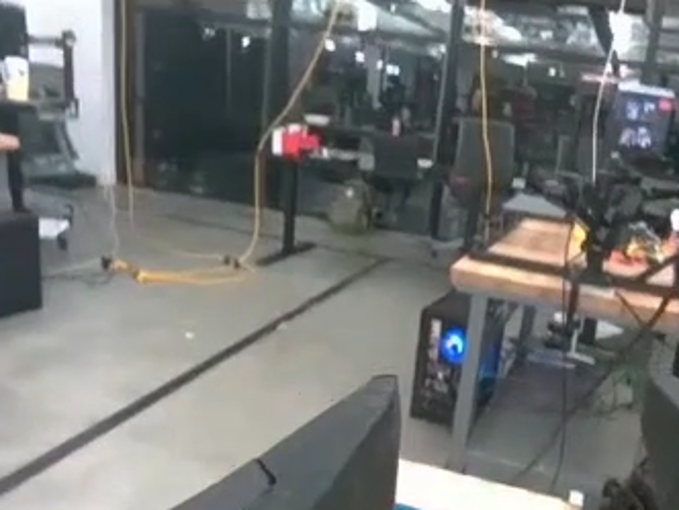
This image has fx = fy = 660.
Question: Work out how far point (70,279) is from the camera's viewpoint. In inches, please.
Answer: 168.8

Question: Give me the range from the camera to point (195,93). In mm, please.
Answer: 5509

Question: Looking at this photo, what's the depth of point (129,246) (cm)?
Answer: 498.0

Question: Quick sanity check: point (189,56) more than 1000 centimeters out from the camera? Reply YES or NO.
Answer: NO

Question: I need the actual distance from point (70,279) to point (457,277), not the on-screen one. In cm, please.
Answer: 294.2

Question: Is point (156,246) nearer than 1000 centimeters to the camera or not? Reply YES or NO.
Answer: YES

